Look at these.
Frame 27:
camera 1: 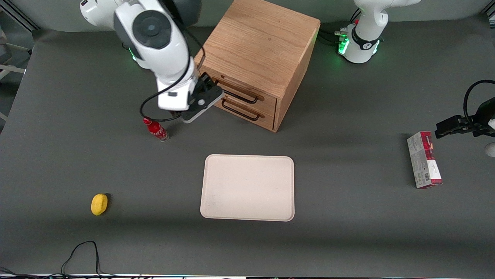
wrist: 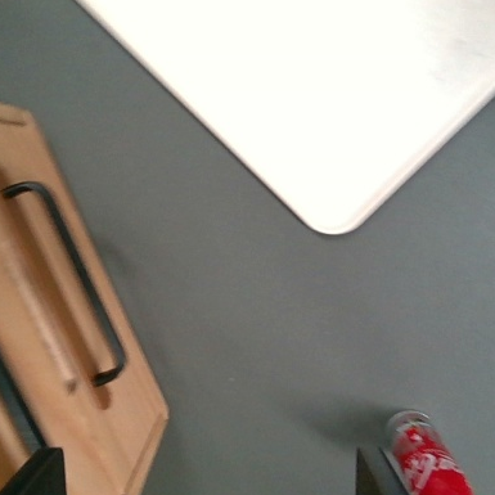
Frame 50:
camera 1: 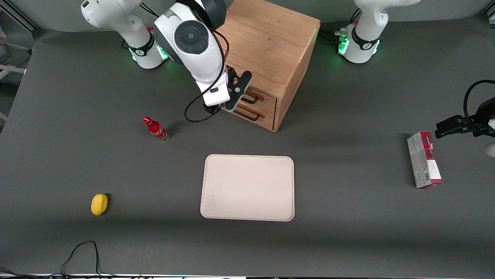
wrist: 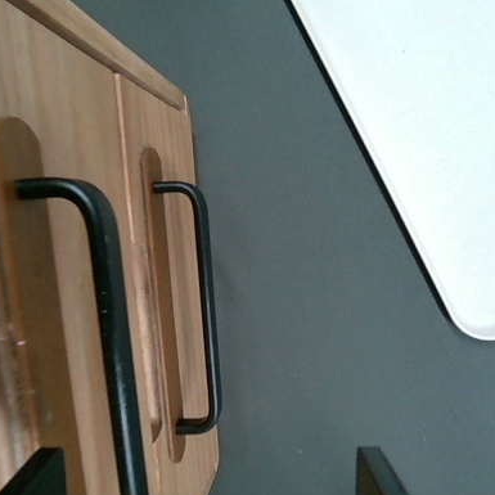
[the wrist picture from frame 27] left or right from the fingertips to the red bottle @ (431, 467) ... right
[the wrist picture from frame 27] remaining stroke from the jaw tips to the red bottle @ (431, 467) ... 27.4 cm
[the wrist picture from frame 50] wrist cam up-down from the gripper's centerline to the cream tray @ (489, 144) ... 13.6 cm up
